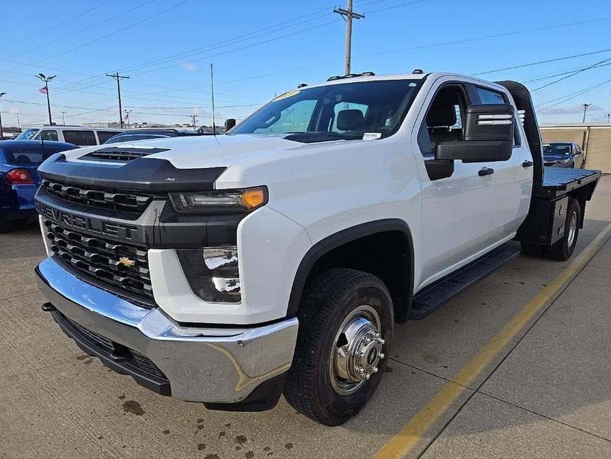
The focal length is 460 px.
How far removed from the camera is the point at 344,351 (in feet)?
8.04

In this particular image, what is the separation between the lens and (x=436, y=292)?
134 inches

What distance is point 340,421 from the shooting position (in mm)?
2547

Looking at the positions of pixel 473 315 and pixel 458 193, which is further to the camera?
pixel 473 315

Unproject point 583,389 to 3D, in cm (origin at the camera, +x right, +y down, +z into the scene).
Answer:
(180, 104, 297)

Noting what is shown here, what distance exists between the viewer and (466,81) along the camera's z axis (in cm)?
373

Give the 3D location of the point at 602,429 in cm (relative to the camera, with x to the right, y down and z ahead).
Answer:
(166, 112, 255)

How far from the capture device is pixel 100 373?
313cm

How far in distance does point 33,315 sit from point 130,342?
9.01ft

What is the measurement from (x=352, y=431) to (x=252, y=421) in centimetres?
58

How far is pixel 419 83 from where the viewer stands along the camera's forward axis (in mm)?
3242

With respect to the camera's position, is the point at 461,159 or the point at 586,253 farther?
the point at 586,253

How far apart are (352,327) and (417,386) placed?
2.79 feet

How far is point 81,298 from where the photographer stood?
2273 mm

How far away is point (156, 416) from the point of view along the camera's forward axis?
8.74 feet

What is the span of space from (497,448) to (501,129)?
69.3 inches

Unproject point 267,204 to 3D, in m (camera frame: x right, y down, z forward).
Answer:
(-0.16, -0.11, 1.94)

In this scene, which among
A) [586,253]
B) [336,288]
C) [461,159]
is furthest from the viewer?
[586,253]

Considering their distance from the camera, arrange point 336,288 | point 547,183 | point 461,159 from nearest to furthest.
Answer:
point 336,288, point 461,159, point 547,183

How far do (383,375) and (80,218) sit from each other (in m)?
1.99

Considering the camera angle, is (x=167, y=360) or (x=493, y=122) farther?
(x=493, y=122)

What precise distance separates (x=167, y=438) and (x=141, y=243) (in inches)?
47.1

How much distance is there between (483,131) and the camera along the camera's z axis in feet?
8.85
